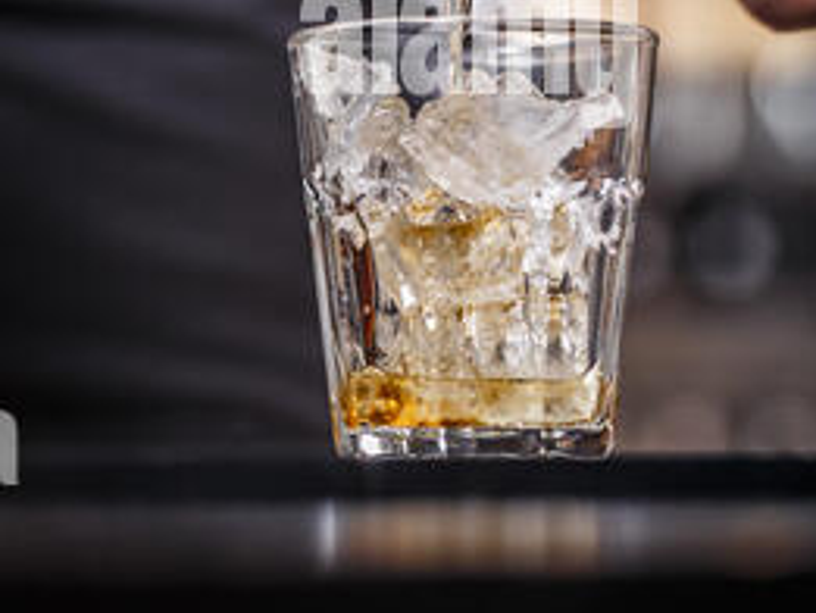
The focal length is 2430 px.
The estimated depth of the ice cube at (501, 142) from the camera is 549 mm.
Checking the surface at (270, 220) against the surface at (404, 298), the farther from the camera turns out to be the surface at (270, 220).
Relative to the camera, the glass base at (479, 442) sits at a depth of 544 mm.
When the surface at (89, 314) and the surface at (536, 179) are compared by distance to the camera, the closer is the surface at (536, 179).
